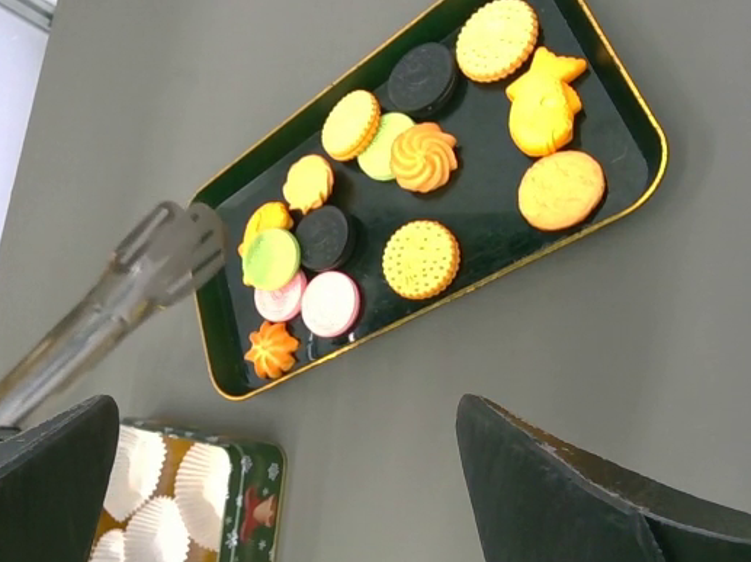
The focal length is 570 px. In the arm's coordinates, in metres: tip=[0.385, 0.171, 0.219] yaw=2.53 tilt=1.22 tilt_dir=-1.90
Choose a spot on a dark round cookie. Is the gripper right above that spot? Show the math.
Dark round cookie: pixel (421, 82)
Where the gripper would land: (516, 443)
Gap right in the picture ≈ -0.030 m
Gap up in the picture ≈ 0.223 m
Picture right, in the arm's axes = (cos(yaw), sin(yaw)) = (cos(2.53), sin(2.53)) = (-0.819, 0.574)
Picture up, in the arm's axes = (-sin(yaw), cos(yaw)) = (-0.574, -0.819)
Move = gap right × picture right + gap up × picture up = -0.030 × (-0.819, 0.574) + 0.223 × (-0.574, -0.819) = (-0.103, -0.200) m
New position = tip + move = (0.385, 0.171) + (-0.103, -0.200) = (0.282, -0.029) m
Length of the move = √((-0.103)² + (-0.200)²) = 0.225 m
Lined up (within 0.02 m)? 0.225 ≥ 0.02, so no
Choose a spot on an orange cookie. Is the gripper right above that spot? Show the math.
Orange cookie: pixel (424, 161)
Where the gripper would land: (516, 443)
Gap right in the picture ≈ -0.030 m
Gap up in the picture ≈ 0.166 m
Picture right, in the arm's axes = (cos(yaw), sin(yaw)) = (cos(2.53), sin(2.53)) = (-0.819, 0.574)
Picture up, in the arm's axes = (-sin(yaw), cos(yaw)) = (-0.574, -0.819)
Move = gap right × picture right + gap up × picture up = -0.030 × (-0.819, 0.574) + 0.166 × (-0.574, -0.819) = (-0.071, -0.153) m
New position = tip + move = (0.385, 0.171) + (-0.071, -0.153) = (0.314, 0.018) m
Length of the move = √((-0.071)² + (-0.153)²) = 0.169 m
Lined up (within 0.02 m)? 0.169 ≥ 0.02, so no
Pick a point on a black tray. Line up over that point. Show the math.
Black tray: pixel (618, 129)
Where the gripper would land: (516, 443)
Gap right in the picture ≈ 0.071 m
Gap up in the picture ≈ 0.157 m
Picture right, in the arm's axes = (cos(yaw), sin(yaw)) = (cos(2.53), sin(2.53)) = (-0.819, 0.574)
Picture up, in the arm's axes = (-sin(yaw), cos(yaw)) = (-0.574, -0.819)
Move = gap right × picture right + gap up × picture up = 0.071 × (-0.819, 0.574) + 0.157 × (-0.574, -0.819) = (-0.148, -0.088) m
New position = tip + move = (0.385, 0.171) + (-0.148, -0.088) = (0.237, 0.083) m
Length of the move = √((-0.148)² + (-0.088)²) = 0.172 m
Lined up before moving (within 0.02 m)? 0.172 ≥ 0.02, so no
